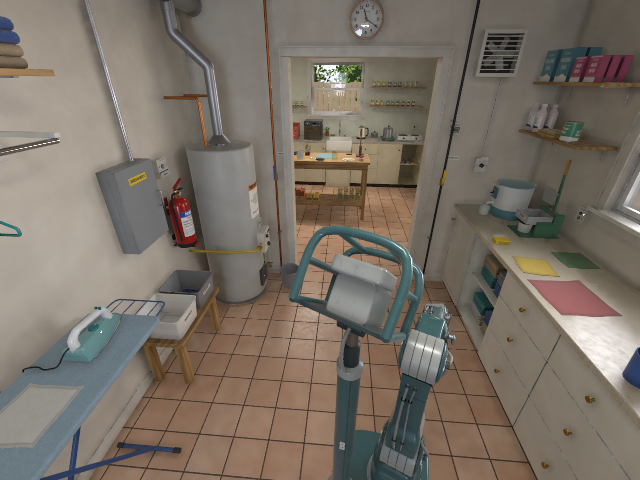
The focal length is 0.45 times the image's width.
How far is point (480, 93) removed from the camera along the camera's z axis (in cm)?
241.2

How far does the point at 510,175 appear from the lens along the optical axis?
2.69m

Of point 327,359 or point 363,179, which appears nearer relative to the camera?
point 327,359

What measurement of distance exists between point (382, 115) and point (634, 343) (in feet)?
17.87

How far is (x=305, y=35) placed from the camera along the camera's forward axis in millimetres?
2321

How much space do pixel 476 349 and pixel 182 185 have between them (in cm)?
275.1

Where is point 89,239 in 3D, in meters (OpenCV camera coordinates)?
(-1.212, -0.003, 1.586)

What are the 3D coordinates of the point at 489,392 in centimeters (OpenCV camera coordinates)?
(118.7, 106.8, 211.1)

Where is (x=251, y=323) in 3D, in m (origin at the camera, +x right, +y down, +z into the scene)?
(-0.611, 0.744, 2.689)

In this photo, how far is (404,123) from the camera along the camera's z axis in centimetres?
597.8

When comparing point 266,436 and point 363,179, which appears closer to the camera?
point 266,436

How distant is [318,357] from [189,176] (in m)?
1.85

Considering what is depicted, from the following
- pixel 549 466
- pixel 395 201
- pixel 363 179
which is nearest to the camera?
pixel 549 466

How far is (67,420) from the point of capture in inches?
41.13

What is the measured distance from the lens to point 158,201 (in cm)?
199.2

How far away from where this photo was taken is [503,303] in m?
1.96

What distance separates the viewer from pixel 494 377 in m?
2.03

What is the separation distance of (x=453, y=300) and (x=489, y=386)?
2.666ft

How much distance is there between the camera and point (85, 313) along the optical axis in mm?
1581

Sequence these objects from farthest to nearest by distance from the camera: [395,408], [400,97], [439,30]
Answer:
[400,97] → [439,30] → [395,408]

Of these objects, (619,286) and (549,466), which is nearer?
(549,466)

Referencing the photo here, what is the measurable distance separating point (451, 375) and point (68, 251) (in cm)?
250.9

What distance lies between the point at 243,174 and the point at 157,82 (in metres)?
0.83
